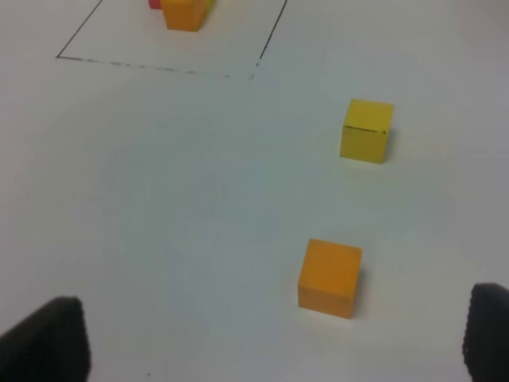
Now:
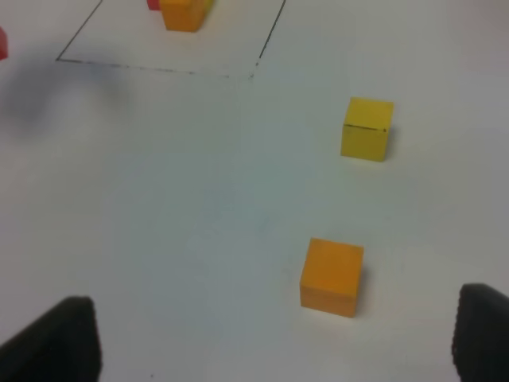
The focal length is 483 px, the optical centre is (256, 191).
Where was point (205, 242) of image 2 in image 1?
[203, 241]
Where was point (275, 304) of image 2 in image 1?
[272, 304]
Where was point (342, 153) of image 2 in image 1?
[341, 155]
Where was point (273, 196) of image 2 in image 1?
[272, 196]
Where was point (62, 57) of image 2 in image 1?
[62, 55]
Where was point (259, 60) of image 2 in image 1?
[260, 60]
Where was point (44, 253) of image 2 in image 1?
[42, 250]
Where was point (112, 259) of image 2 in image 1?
[110, 258]
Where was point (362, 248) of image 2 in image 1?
[360, 250]
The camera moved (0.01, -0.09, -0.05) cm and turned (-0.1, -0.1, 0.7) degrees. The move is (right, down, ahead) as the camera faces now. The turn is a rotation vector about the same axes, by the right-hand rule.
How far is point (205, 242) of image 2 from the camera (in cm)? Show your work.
Same point in image 1: (203, 241)
Lens distortion: small
Corrected for the turn = (203, 241) rotated by (0.1, 0.1, -0.7) degrees = (204, 241)
Parallax in x = 204 - 205 = -1 px, too small to triangulate
Depth by eye ≈ 41.6 cm
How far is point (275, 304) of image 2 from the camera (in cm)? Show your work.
Same point in image 1: (272, 304)
Lens distortion: small
Corrected for the turn = (272, 304) rotated by (0.1, 0.1, -0.7) degrees = (274, 303)
Parallax in x = 274 - 275 = -1 px, too small to triangulate
Depth by eye ≈ 37.7 cm
